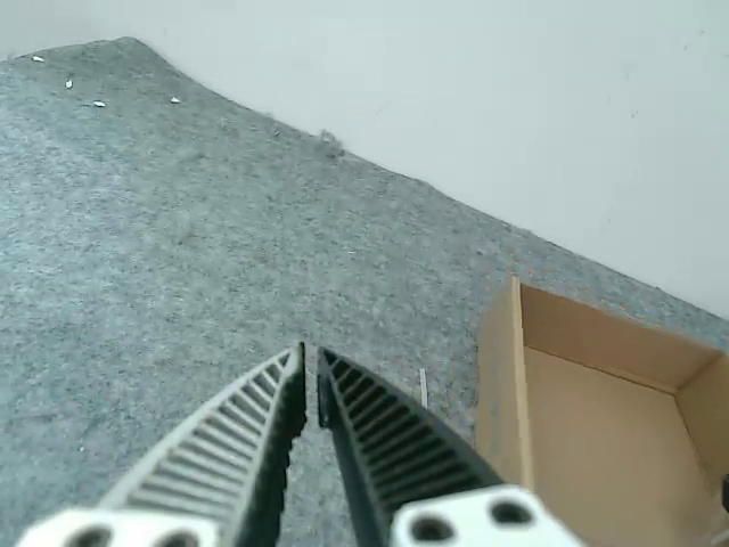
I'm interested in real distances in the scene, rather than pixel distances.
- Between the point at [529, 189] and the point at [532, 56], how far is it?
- roughly 11.4cm
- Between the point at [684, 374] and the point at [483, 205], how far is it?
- roughly 22.2cm
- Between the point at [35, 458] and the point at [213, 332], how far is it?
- roughly 10.6cm
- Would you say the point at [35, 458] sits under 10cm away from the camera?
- no
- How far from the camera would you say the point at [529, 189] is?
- roughly 46.8cm
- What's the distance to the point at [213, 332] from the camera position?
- roughly 30.3cm
